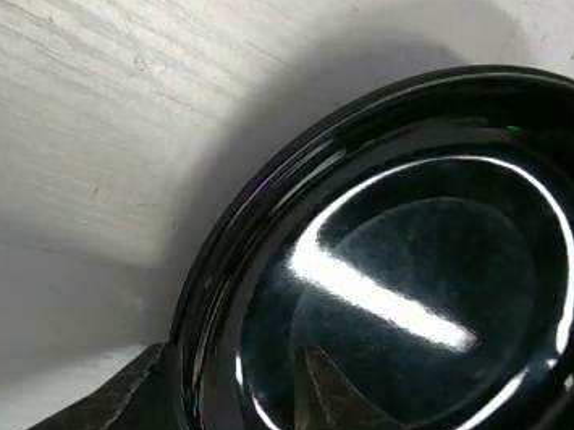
Q: What's the range from the camera to the spot at pixel (70,204)?
A: ~12.9 cm
Q: What's the range from the camera to the spot at pixel (280,10)?
A: ~14.2 cm
Q: What's the range from the camera to the spot at pixel (71,57)?
A: ~12.0 cm
Q: What's the range from the camera to the spot at pixel (463,341)?
A: ~20.7 cm
Q: What's the range from the camera to the spot at pixel (416,105)?
A: ~15.2 cm
Q: What's the range from the camera to the spot at pixel (65,41)?
A: ~11.9 cm
Q: What's the distance to the spot at pixel (135,139) from the camera position?
A: ~13.2 cm
